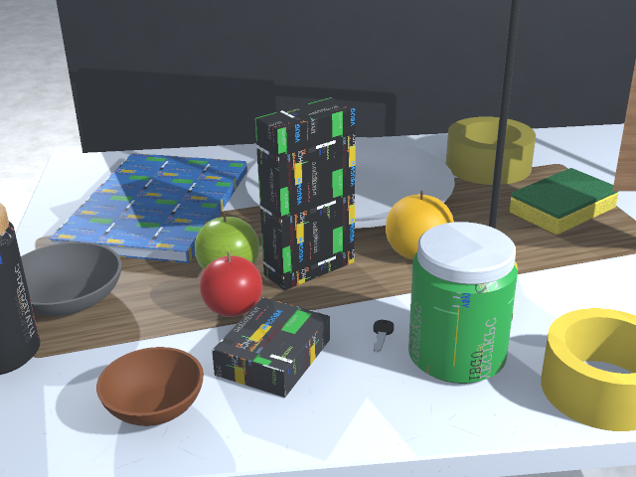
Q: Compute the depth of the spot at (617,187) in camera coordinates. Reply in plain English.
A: The spot at (617,187) lies at roughly 77.7 centimeters from the camera.
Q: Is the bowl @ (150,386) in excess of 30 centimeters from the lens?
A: Yes
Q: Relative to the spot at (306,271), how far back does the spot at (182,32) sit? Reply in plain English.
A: The spot at (182,32) sits deeper in the scene than the spot at (306,271), by 49.1 centimeters.
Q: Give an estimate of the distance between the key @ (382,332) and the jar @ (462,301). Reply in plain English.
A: Measured in 3D, the distance from the key @ (382,332) to the jar @ (462,301) is 12.9 centimeters.
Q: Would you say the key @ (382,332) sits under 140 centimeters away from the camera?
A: Yes
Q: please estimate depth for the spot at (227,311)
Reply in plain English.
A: Seen from the camera, the spot at (227,311) lies at a depth of 77.2 centimeters.
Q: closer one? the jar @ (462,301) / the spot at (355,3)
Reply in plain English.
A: In the comparison between the jar @ (462,301) and the spot at (355,3), the closer to the camera is the jar @ (462,301).
